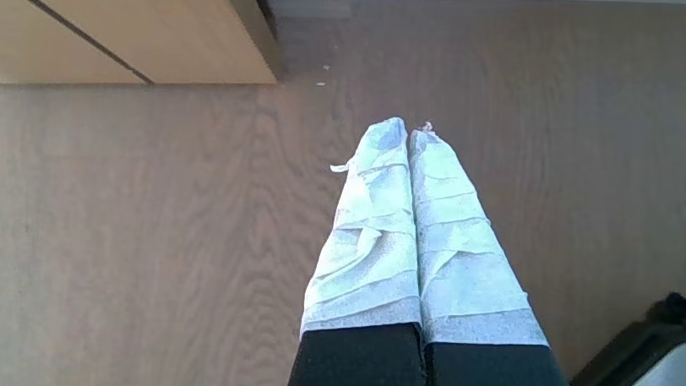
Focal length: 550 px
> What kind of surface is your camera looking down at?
It is looking down at a brown floor with a wood-grain pattern.
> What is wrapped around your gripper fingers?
Whitish tape-like strips
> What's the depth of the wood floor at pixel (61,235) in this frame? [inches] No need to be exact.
26 inches.
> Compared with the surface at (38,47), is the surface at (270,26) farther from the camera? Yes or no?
Yes.
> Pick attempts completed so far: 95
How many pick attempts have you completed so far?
95 pick attempts
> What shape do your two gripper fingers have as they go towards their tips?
Long and tapered
